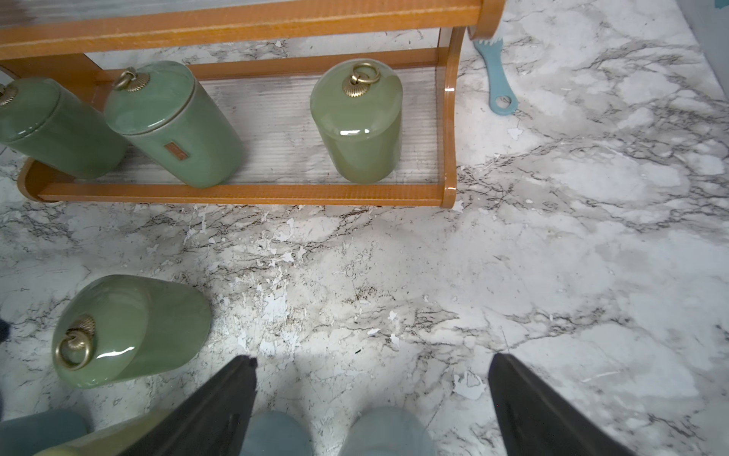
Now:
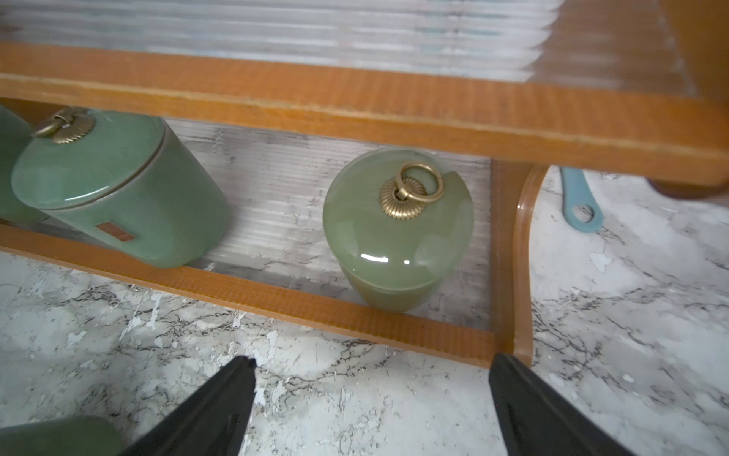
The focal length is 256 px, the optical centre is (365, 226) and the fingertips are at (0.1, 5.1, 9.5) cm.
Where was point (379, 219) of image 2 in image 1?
[345, 102]
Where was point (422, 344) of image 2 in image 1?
[389, 198]
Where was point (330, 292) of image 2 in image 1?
[326, 183]
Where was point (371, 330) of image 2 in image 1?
[355, 196]
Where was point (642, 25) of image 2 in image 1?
out of view
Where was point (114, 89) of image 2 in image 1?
[191, 30]
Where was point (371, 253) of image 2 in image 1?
[345, 129]
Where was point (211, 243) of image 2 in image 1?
[235, 167]
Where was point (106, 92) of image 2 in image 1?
[186, 33]
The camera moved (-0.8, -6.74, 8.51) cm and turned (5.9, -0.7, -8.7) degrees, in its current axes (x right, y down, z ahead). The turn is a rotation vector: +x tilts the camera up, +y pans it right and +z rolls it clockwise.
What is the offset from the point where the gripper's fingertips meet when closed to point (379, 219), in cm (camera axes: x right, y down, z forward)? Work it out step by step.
Same point in image 1: (345, 102)
Lens distortion: small, but non-square pixels can throw off triangulation
Estimated depth: about 11.7 cm
Right of the camera = (x - centre x) * depth / focal length = (379 - 365) * 11.7 / 256 = 0.6 cm
Down from the camera = (y - centre y) * depth / focal length = (219 - 226) * 11.7 / 256 = -0.3 cm
Offset = (right, down, depth) - fingertips = (0.6, -0.3, 11.7) - (0.1, 5.1, 9.5) = (0.5, -5.4, 2.2) cm
Between the fingers? no
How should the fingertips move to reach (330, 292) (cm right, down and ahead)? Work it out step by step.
Same point in image 1: (326, 183)
Lens distortion: small, but non-square pixels can throw off triangulation
Estimated depth: about 20.5 cm
Right of the camera: about -2.8 cm
Down from the camera: about 4.9 cm
Offset = (right, down, depth) - fingertips = (-2.8, 4.9, 20.5) - (0.1, 5.1, 9.5) = (-2.9, -0.2, 11.0) cm
Between the fingers? no
